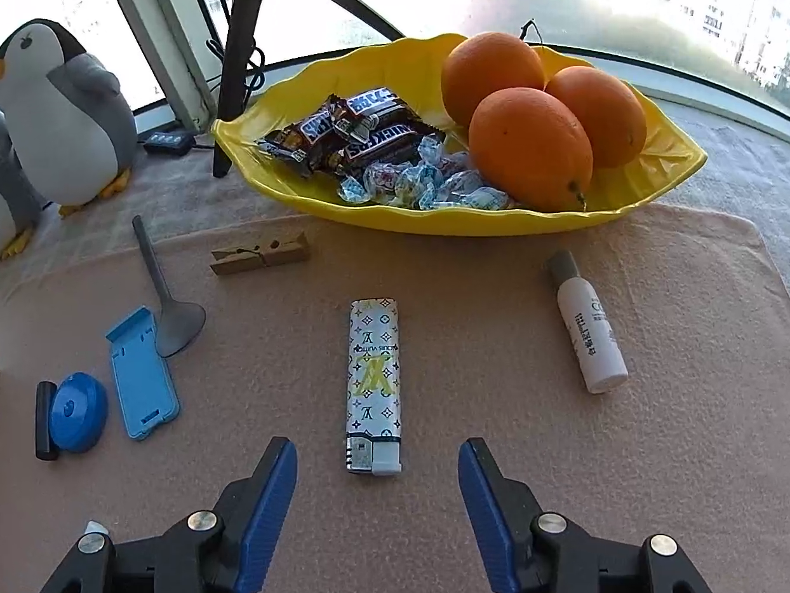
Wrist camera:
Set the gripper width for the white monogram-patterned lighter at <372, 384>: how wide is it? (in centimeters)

2.2 cm

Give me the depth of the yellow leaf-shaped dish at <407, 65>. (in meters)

0.254 m

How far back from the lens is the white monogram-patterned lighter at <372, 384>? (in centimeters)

17.1 cm

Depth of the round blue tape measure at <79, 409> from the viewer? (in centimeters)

18.3 cm

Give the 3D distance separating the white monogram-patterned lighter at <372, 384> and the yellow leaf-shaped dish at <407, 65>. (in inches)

10.0 in

